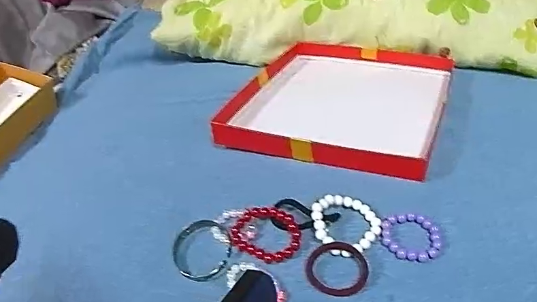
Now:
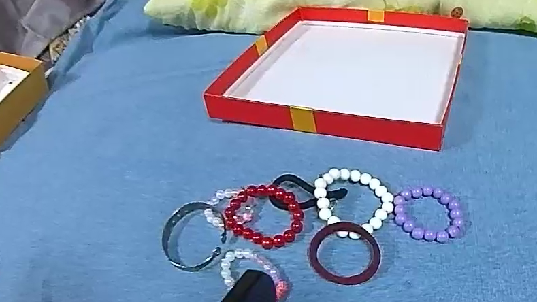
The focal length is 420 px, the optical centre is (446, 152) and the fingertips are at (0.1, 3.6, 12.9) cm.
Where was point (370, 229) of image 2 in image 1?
[360, 249]
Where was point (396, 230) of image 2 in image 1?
[382, 250]
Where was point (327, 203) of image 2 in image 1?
[323, 225]
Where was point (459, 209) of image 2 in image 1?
[439, 233]
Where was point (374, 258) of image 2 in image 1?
[363, 274]
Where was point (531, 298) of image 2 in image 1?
out of view
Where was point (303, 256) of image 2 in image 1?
[300, 270]
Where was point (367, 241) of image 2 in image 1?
[357, 259]
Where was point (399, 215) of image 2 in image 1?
[386, 237]
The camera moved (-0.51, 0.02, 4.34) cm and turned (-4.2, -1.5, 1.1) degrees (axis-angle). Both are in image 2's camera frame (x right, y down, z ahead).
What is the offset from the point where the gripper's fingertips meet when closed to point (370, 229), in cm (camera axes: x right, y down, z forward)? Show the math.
Match in image 1: (360, 249)
Lens distortion: too large to triangulate
Estimated depth ≈ 31.5 cm
Right of the camera ≈ -5.9 cm
Down from the camera ≈ 6.0 cm
Offset = (right, down, depth) − fingertips = (-5.9, 6.0, 31.5) − (0.1, 3.6, 12.9) = (-6.0, 2.4, 18.6) cm
Would closing now pinch that exact spot? no
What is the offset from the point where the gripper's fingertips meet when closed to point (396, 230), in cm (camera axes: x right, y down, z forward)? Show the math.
Match in image 1: (382, 250)
Lens distortion: too large to triangulate
Estimated depth ≈ 32.4 cm
Right of the camera ≈ -4.0 cm
Down from the camera ≈ 6.1 cm
Offset = (right, down, depth) − fingertips = (-4.0, 6.1, 32.4) − (0.1, 3.6, 12.9) = (-4.1, 2.5, 19.5) cm
Would closing now pinch that exact spot? no
